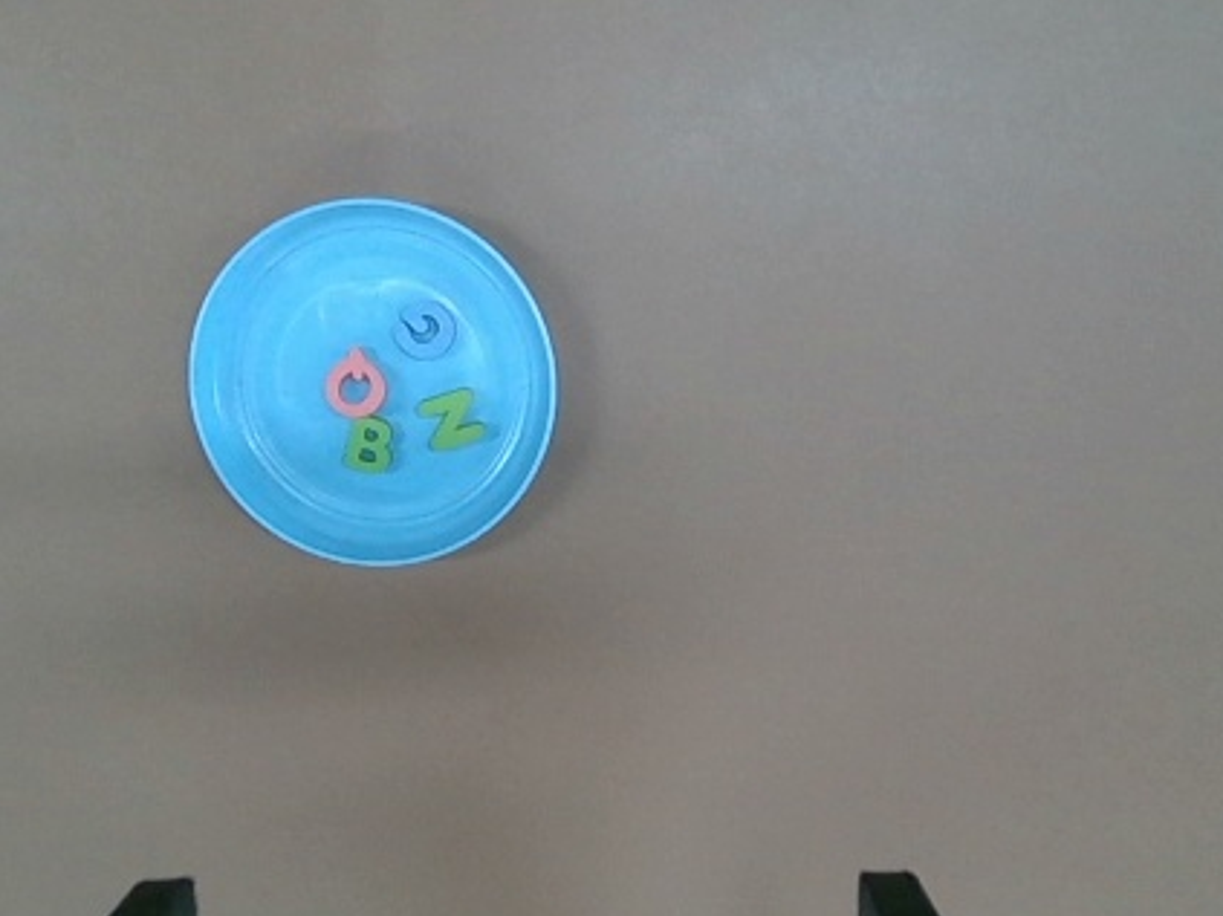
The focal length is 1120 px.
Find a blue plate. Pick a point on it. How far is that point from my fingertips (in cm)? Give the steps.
Where the fingertips would meet: at (528, 894), depth ≈ 16.4 cm
Blue plate: at (374, 368), depth ≈ 61.6 cm
Ahead = object depth - fingertip depth = 61.6 - 16.4 = 45.2 cm
Right of the fingertips ≈ -11.4 cm
Down from the fingertips ≈ -12.5 cm
Total distance = √(ahead² + right² + down²) = √(45.2² + (-11.4)² + (-12.5)²) = 48.3 cm
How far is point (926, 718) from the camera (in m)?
0.657
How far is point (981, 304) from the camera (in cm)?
60.8
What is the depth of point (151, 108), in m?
0.597
